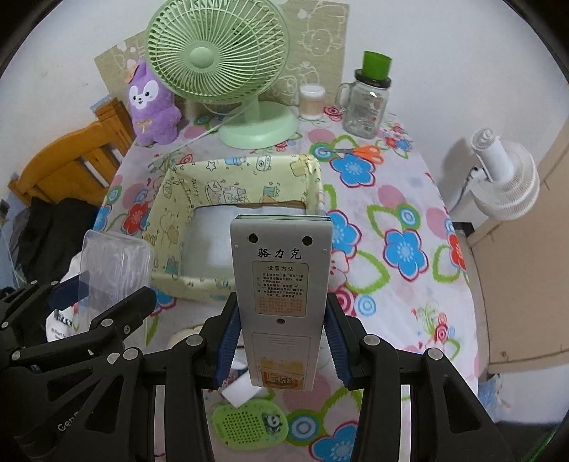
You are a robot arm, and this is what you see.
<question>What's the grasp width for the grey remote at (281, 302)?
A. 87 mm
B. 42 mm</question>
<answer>B</answer>
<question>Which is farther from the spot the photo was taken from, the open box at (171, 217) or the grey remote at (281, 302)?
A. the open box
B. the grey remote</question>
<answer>A</answer>
